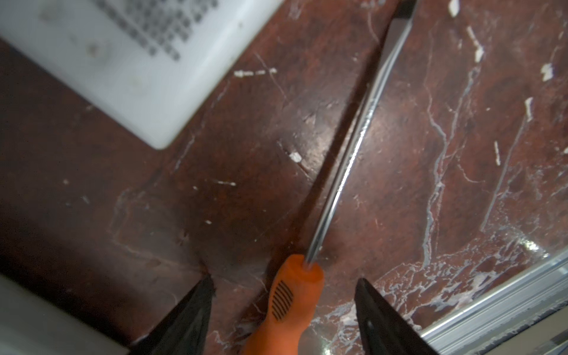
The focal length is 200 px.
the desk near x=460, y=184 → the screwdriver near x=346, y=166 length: 2.9 inches
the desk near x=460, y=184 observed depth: 4.1 inches
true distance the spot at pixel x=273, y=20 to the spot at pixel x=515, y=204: 6.5 inches
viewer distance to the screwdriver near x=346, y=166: 3.1 inches
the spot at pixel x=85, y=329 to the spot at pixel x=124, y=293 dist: 0.7 inches
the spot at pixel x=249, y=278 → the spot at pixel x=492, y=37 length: 5.5 inches
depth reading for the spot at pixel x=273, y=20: 2.4 inches
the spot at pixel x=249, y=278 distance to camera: 3.9 inches
